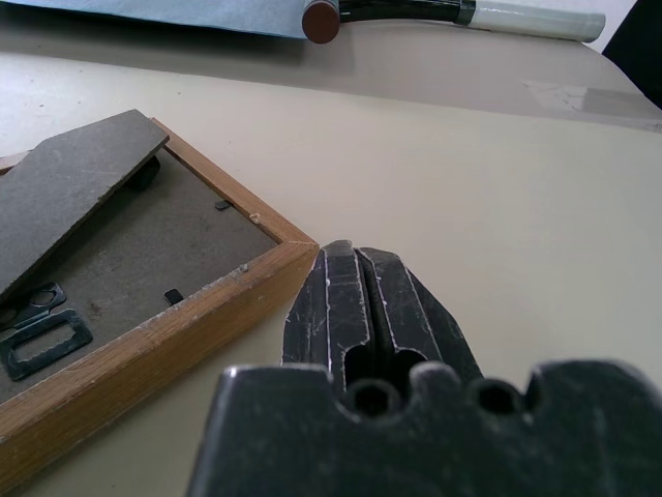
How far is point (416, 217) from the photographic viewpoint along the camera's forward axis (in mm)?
201

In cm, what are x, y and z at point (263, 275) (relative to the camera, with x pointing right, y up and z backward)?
(-2.1, -1.0, -14.0)

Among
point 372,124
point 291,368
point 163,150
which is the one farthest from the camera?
point 372,124

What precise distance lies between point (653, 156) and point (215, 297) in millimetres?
316

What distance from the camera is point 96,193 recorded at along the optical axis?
15.1 centimetres

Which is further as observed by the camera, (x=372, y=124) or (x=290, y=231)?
(x=372, y=124)

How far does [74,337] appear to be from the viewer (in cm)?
11.8

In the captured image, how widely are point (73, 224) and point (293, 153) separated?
116 mm

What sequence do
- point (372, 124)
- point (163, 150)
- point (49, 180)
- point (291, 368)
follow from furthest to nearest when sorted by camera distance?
point (372, 124), point (163, 150), point (49, 180), point (291, 368)

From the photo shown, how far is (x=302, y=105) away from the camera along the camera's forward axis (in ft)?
0.85

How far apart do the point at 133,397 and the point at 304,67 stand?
256mm

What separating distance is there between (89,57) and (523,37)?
42.5 centimetres

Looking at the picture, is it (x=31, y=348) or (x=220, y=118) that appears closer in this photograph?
(x=31, y=348)

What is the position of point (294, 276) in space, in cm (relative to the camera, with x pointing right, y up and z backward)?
(-1.2, -1.1, -15.2)

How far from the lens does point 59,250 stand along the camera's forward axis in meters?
0.14

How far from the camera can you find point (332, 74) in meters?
0.30

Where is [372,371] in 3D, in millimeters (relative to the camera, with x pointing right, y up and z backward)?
(8, -20, -67)

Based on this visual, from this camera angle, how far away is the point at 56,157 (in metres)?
0.16

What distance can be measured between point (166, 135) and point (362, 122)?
0.12 meters

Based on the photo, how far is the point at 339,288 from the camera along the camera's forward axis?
7.5cm

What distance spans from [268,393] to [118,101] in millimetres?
238

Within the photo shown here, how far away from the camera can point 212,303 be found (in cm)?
12.9

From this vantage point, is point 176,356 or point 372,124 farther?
point 372,124
